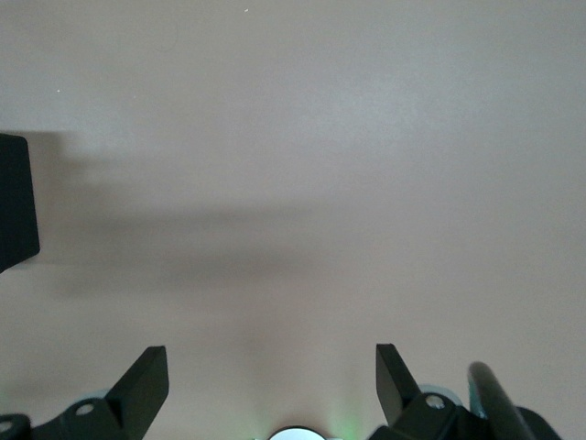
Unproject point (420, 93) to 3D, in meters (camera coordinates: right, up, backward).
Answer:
(0.209, 0.213, -0.586)

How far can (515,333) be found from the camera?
65.5 cm

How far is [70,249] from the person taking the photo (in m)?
0.69

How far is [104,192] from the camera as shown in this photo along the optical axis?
65.8 centimetres

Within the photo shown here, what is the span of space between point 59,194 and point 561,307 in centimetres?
95.4

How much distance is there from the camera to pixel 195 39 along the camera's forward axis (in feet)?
1.95

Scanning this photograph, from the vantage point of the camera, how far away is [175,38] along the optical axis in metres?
0.60

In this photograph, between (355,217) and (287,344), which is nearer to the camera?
(355,217)

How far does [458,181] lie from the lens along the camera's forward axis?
61.0 cm

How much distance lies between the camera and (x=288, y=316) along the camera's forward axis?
68.0 cm

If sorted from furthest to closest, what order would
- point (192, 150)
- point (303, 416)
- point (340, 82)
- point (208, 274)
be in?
point (303, 416) → point (208, 274) → point (192, 150) → point (340, 82)

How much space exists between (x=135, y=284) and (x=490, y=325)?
68.0 centimetres

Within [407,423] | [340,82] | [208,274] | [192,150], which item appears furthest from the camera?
[208,274]

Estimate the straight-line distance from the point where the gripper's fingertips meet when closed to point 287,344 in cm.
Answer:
55.8

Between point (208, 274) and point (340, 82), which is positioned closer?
point (340, 82)

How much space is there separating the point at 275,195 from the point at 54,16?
1.596 feet

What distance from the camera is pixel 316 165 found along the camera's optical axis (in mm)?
621

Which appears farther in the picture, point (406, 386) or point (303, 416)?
point (303, 416)

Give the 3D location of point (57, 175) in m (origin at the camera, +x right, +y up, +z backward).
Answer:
(-0.446, 0.086, -0.657)

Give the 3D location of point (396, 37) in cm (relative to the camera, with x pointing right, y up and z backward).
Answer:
(16.4, 30.0, -57.2)

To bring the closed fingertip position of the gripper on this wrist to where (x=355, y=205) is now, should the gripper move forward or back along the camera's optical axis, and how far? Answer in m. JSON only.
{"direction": "forward", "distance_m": 0.466}

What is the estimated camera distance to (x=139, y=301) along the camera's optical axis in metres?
0.70

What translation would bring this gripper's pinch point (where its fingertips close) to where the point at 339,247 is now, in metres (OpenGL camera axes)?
(0.091, 0.011, -0.483)

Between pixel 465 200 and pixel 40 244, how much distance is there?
2.631 ft

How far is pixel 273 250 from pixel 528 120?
48.8 centimetres

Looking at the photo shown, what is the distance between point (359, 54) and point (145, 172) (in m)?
0.43

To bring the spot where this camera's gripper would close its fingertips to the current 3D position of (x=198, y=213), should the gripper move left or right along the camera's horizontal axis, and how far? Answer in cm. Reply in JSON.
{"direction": "left", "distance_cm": 16.8}
